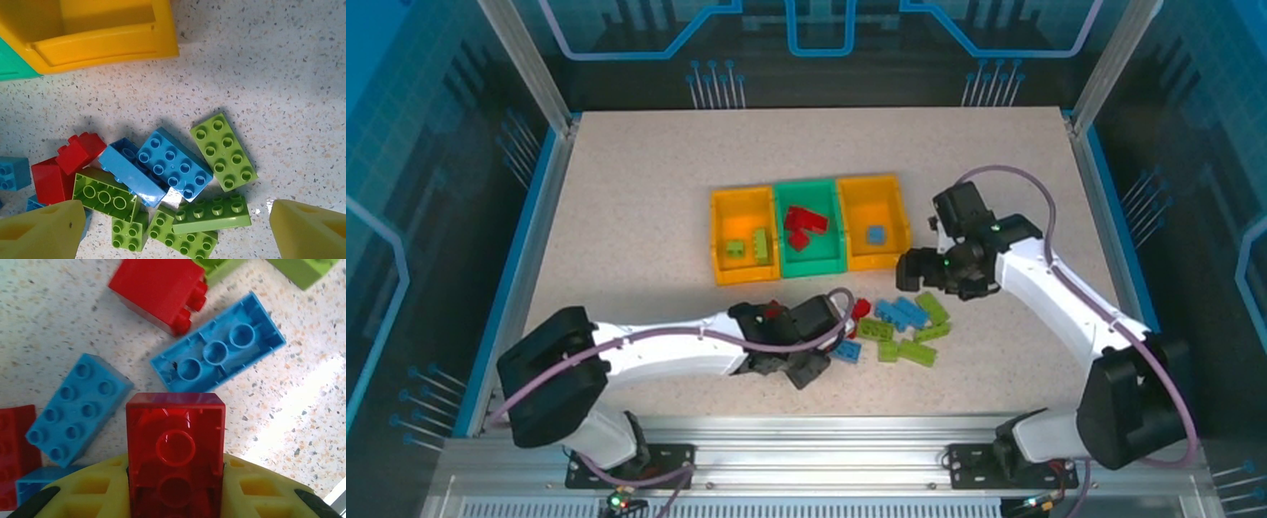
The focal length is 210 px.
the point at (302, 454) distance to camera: 5 in
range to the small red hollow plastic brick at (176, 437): 3 in
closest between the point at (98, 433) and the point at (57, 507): the point at (57, 507)
